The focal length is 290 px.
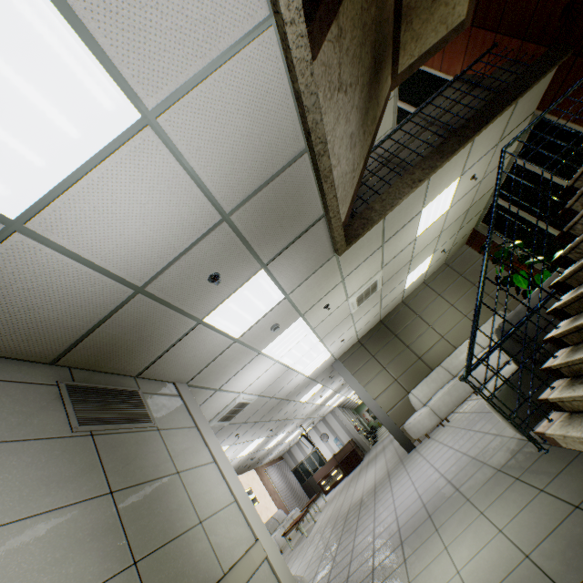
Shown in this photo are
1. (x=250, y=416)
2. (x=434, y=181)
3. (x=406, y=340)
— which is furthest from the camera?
(x=406, y=340)

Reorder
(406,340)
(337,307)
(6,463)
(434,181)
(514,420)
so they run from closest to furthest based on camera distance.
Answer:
(6,463), (514,420), (434,181), (337,307), (406,340)

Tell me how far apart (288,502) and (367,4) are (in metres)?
19.1

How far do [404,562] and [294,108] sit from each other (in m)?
4.80

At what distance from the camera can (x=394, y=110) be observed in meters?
8.45

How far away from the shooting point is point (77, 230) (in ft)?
6.33

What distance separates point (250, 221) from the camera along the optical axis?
2.87m

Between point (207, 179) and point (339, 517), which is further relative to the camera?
point (339, 517)

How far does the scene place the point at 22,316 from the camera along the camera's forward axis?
6.85 ft

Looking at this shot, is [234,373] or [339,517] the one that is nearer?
[234,373]

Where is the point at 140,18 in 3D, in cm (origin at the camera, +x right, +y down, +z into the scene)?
(-75, -135, 144)

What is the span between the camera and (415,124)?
521 cm

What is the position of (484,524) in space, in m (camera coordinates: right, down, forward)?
(1.82, 2.20, 2.75)

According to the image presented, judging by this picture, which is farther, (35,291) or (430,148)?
(430,148)

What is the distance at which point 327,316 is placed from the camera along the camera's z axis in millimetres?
6258

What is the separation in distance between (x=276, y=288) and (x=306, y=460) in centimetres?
1875

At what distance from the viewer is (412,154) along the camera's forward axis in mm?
5086

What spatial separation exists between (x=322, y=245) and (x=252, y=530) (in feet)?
11.4

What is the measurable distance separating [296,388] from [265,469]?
1025cm

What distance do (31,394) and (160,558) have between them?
1543mm

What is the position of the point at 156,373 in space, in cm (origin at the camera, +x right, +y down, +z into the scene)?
(-169, 102, 363)

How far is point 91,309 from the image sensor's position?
241 cm

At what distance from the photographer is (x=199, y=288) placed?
10.1ft
